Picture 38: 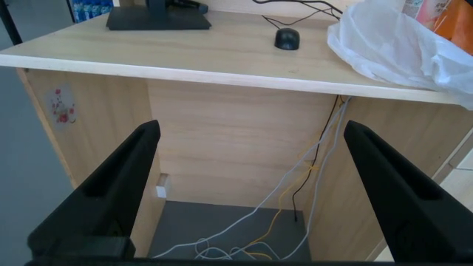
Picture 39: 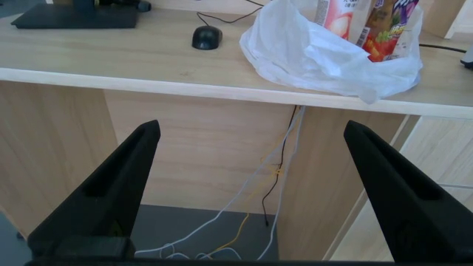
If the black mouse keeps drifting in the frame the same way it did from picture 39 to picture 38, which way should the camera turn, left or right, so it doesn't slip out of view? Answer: right
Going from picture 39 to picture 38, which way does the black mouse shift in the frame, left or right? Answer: right
